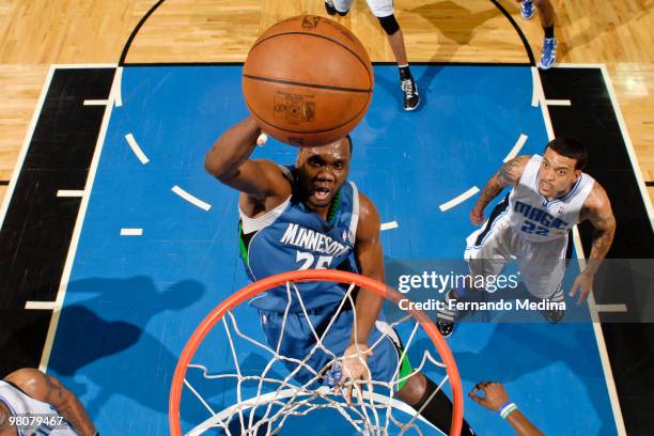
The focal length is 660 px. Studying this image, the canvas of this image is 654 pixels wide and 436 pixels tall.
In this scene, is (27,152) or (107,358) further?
(27,152)

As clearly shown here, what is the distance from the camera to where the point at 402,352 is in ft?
12.2

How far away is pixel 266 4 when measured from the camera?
668cm

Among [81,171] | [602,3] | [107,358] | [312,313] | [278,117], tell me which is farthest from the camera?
[602,3]

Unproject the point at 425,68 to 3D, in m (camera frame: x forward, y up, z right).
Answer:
(6.04, 1.37, 0.91)

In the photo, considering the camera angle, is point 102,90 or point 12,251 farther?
point 102,90

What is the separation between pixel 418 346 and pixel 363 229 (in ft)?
4.25

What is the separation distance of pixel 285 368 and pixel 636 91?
4048 mm

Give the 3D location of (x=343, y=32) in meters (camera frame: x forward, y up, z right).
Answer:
(2.94, 0.83, 0.07)

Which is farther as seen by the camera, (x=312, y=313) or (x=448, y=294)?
(x=448, y=294)

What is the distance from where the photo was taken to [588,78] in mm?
5977

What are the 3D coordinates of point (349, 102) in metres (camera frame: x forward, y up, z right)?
(2.83, 0.50, 0.10)

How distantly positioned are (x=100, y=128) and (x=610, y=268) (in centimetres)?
426

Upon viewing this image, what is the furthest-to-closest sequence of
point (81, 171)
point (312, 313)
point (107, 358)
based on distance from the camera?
point (81, 171) > point (107, 358) > point (312, 313)

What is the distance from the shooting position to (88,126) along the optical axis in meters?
5.65

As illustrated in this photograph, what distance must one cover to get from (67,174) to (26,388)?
244 cm

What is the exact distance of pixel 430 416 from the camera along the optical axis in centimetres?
394

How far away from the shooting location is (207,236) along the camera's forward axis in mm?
4953

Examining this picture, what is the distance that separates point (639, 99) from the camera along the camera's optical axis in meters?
5.83

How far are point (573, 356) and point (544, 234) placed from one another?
3.25ft

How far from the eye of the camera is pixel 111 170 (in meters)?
5.36

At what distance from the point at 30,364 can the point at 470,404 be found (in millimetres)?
2909

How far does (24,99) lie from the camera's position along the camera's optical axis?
5.88 meters
